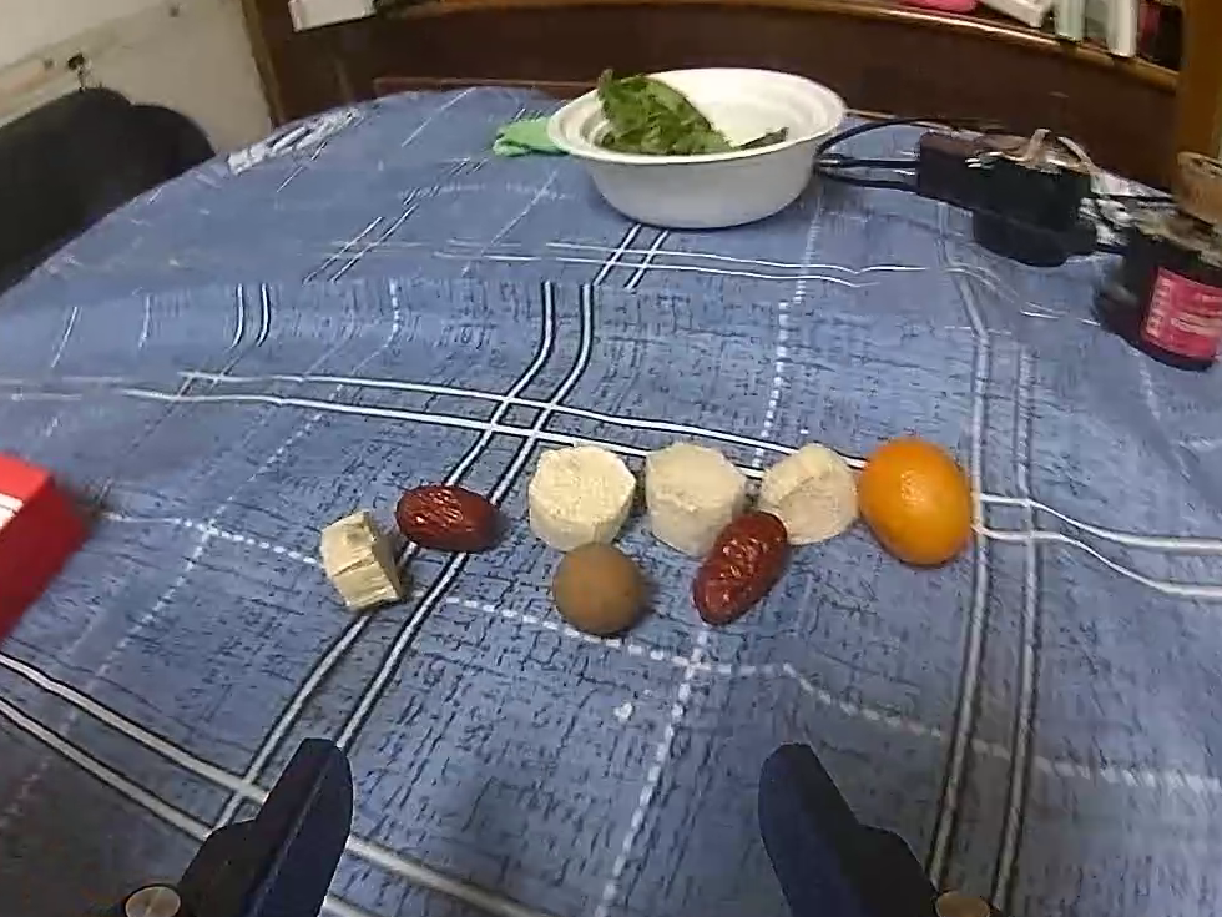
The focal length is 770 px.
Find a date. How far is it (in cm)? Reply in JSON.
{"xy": [751, 554], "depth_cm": 18.1}
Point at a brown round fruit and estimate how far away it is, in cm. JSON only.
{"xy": [599, 588], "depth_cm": 17.6}
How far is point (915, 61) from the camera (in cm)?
51.3
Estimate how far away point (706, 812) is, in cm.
14.9
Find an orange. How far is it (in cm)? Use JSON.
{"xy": [918, 504], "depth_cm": 17.1}
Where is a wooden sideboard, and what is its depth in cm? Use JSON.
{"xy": [889, 59], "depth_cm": 52.5}
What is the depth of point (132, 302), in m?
0.357
